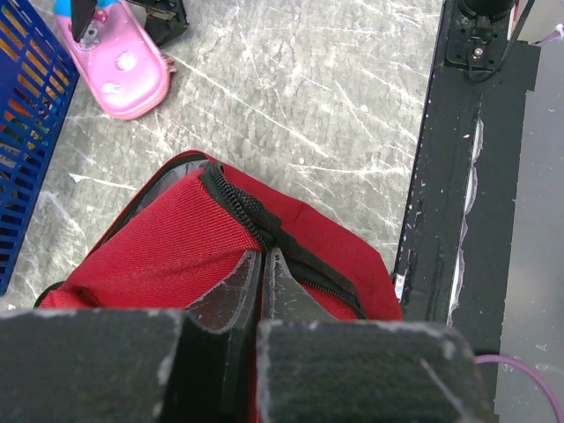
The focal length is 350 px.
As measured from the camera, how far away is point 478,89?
1.413 ft

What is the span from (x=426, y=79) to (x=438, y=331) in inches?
19.02

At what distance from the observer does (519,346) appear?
358mm

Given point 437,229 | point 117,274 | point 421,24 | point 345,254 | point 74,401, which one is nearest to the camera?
point 74,401

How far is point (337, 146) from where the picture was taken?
1.416ft

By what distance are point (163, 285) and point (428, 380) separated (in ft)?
0.63

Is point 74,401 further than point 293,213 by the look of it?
No

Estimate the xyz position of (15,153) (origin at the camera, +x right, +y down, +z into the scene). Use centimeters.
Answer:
(-30.9, -7.0, 39.7)

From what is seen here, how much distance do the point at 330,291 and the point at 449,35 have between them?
427 millimetres

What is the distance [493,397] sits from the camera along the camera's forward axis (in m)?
0.35

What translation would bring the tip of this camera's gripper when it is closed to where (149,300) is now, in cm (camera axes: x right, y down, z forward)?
(-7.7, 3.6, 6.6)

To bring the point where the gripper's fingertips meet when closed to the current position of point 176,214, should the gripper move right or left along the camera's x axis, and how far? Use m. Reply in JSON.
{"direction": "left", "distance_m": 0.048}

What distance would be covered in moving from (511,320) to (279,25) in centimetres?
46.9

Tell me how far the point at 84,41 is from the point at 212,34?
0.555 feet

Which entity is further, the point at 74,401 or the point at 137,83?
the point at 137,83

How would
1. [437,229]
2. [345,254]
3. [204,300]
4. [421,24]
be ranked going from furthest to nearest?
[421,24] > [437,229] > [345,254] > [204,300]

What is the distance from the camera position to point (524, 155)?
0.41 meters

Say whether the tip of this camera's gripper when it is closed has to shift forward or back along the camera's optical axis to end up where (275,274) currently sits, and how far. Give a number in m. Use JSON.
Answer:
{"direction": "back", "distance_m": 0.042}

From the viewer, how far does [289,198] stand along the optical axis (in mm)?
387

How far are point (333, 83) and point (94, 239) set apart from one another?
0.37 meters

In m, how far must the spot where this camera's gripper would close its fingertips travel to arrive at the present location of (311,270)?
0.04

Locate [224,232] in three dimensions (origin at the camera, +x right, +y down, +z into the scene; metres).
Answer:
(-0.027, 0.009, 0.164)

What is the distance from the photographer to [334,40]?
470mm

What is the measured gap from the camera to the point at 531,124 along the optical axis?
414mm

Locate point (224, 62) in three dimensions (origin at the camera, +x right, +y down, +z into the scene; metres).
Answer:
(-0.078, -0.210, 0.476)

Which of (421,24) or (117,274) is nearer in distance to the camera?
(117,274)

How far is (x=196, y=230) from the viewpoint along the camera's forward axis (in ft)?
0.57
